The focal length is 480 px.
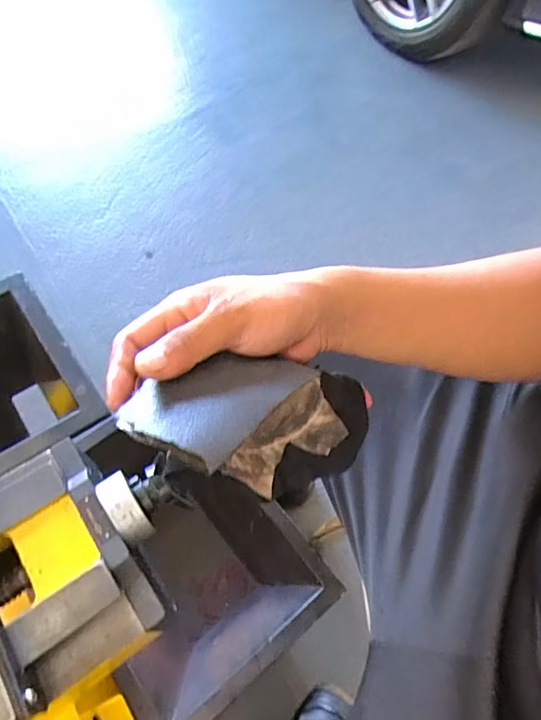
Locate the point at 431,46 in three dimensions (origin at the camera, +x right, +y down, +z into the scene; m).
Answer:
(0.513, -0.996, 1.518)

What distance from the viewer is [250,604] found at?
82.5cm

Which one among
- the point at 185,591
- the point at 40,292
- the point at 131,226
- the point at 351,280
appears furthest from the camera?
the point at 131,226

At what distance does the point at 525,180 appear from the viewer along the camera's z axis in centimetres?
150.5

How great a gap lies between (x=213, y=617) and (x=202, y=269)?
2.906 ft

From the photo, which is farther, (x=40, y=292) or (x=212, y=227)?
(x=212, y=227)

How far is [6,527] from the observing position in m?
0.32

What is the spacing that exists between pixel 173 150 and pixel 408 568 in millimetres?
1440

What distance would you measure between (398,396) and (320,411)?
137 millimetres

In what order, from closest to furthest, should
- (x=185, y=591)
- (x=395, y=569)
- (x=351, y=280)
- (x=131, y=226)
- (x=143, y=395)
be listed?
(x=143, y=395)
(x=351, y=280)
(x=395, y=569)
(x=185, y=591)
(x=131, y=226)

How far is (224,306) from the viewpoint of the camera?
28.1 cm

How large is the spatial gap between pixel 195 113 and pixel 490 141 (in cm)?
93.5

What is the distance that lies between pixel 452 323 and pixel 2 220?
1.43 meters

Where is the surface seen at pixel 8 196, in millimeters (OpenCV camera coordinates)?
(-779, -488, 1423)

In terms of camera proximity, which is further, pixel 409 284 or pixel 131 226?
pixel 131 226

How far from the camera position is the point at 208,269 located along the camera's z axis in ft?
4.50

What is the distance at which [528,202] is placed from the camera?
5.088ft

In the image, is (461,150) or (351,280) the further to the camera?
(461,150)

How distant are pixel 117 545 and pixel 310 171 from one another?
127.4 centimetres

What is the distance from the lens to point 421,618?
1.184 ft

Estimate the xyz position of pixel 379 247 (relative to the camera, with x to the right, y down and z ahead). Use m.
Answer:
(0.344, -0.354, 1.509)

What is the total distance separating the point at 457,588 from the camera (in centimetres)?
35.8

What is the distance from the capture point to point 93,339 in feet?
3.78
